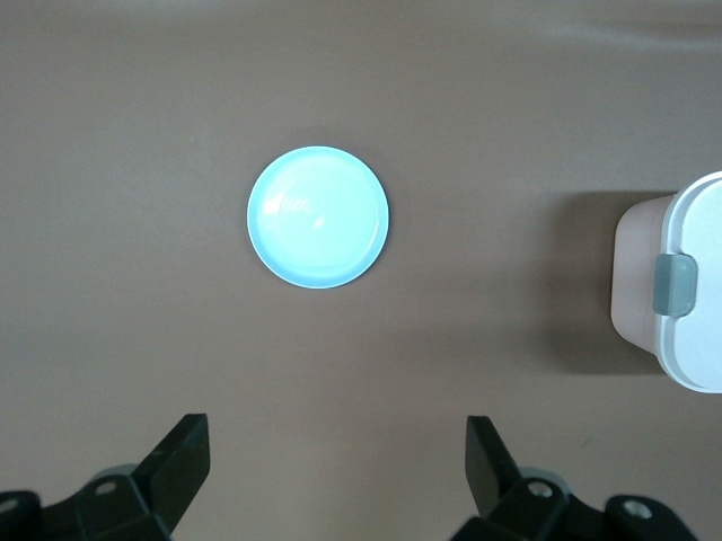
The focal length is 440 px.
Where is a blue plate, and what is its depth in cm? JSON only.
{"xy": [317, 203], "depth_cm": 58.1}
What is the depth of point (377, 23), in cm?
56.8
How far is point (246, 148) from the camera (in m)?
0.580
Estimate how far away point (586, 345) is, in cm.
61.5
